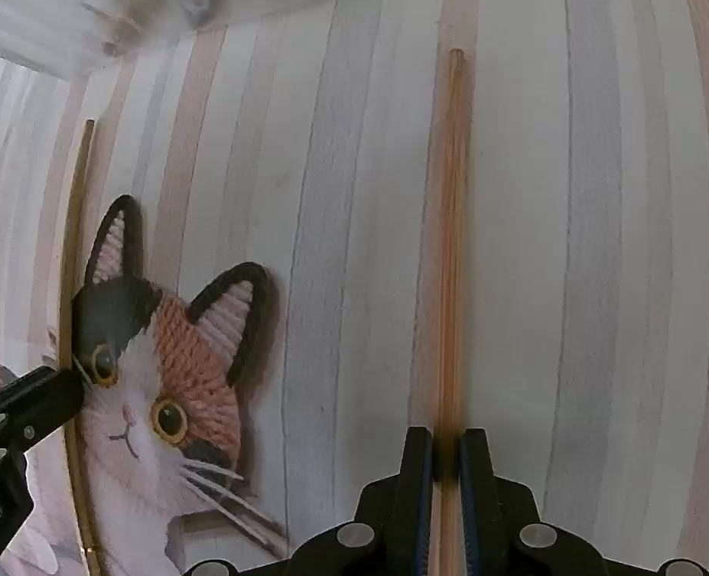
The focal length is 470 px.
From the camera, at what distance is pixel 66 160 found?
17.3cm

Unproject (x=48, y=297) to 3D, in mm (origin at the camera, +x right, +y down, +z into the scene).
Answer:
(-133, 1, 170)

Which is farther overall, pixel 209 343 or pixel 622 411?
pixel 209 343

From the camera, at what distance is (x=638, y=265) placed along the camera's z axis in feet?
0.337

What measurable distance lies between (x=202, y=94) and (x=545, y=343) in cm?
13.8

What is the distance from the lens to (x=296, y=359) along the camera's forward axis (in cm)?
13.1

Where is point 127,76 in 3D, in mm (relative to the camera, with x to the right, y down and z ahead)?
(-99, -88, 166)

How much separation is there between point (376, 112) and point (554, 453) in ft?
0.345

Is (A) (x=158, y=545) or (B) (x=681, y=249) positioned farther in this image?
(A) (x=158, y=545)

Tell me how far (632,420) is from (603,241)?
0.155 feet

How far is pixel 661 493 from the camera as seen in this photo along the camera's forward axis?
95 mm

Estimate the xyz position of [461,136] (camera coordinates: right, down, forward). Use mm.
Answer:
(27, -41, 118)

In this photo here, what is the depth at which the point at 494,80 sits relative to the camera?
0.116m

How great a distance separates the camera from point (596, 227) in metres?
0.107

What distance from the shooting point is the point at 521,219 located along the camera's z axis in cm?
11.3

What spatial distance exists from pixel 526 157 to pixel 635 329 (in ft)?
0.174

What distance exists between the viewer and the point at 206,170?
0.146m

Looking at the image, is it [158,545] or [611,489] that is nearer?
[611,489]

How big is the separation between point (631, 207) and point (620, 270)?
0.056ft

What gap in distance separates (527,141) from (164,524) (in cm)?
17.3

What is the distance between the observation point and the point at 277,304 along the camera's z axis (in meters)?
0.134
